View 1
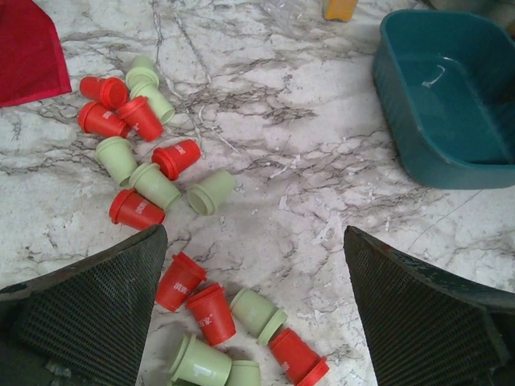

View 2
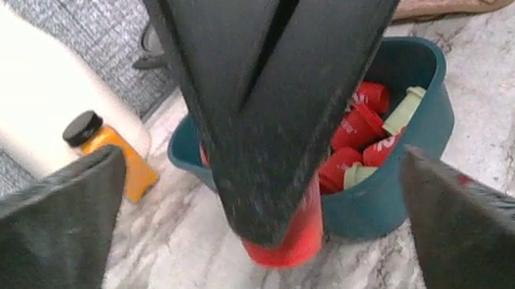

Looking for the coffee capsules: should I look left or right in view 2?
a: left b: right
b
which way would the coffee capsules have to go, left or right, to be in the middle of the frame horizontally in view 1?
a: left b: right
b
